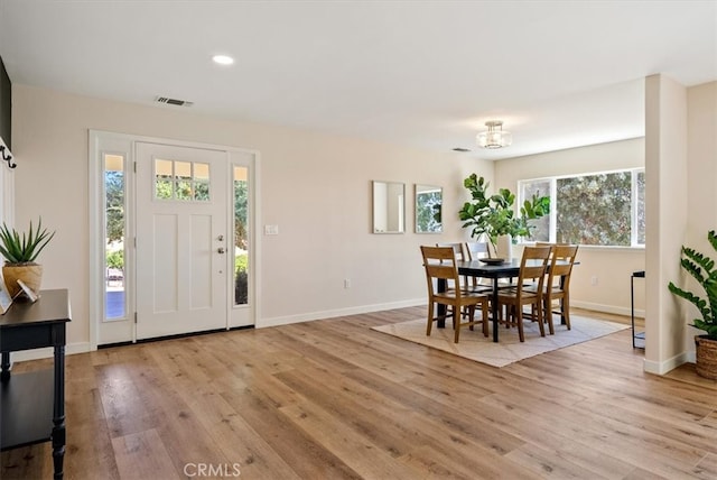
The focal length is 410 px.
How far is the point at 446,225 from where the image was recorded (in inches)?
258

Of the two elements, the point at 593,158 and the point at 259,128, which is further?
the point at 593,158

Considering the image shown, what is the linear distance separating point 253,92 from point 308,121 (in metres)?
1.05

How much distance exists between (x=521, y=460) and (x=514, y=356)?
5.63 feet

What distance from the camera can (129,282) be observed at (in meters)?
3.97

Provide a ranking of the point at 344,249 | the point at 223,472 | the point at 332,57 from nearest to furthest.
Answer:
the point at 223,472 → the point at 332,57 → the point at 344,249

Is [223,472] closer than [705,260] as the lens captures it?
Yes

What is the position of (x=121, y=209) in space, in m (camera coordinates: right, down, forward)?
(-2.27, -0.29, 3.95)

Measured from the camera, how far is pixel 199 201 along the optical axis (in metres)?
4.37

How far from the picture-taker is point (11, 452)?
202 centimetres

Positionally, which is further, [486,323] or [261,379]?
[486,323]

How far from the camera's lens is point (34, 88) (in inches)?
138

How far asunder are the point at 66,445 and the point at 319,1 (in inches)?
104

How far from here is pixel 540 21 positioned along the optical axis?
7.93 feet

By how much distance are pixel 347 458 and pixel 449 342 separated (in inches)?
87.5

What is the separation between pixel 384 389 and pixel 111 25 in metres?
2.86

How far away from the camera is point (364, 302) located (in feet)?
18.4

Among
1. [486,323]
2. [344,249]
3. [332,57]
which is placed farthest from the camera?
[344,249]

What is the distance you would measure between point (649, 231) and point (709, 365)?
3.41ft

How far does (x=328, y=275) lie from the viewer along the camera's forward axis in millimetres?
5258

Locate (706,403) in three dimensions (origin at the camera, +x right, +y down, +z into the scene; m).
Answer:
(2.18, 1.02, 2.59)

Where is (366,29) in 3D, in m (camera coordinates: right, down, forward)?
(0.05, -1.27, 2.50)

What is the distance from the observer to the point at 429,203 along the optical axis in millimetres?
6312
